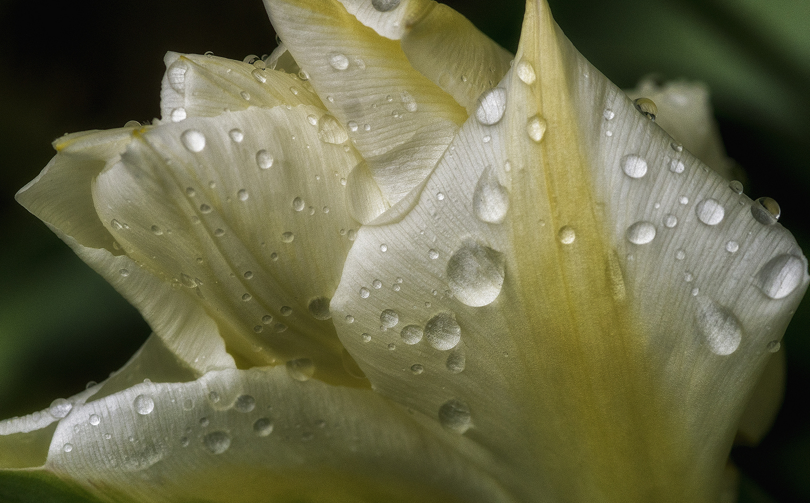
Input: Would you mind estimating how wide the tulip petal at column 244, row 226 is? Tell me briefly.
Output: roughly 0.024 metres
Input: How far does the tulip petal at column 244, row 226 lie from the point of view of this shot? Tell me briefly.
Output: Close to 0.109 metres.
